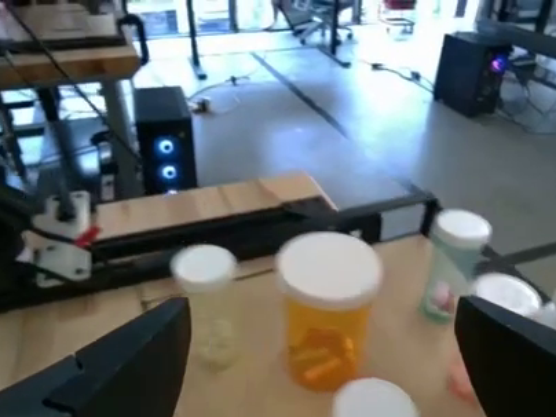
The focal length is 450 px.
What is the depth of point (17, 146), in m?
2.435
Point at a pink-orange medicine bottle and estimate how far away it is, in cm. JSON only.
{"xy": [375, 414], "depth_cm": 13.7}
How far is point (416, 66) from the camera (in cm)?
383.2
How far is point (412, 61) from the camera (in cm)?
393.2
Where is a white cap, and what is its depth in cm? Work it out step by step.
Location: (329, 267)
Opposite edges: (278, 271), (381, 271)
Apparent span = 381 - 278 = 103 px
True span ≈ 4.3 cm
Depth = focal length × true span / apparent span = 450 × 4.3 / 103 = 18.8 cm
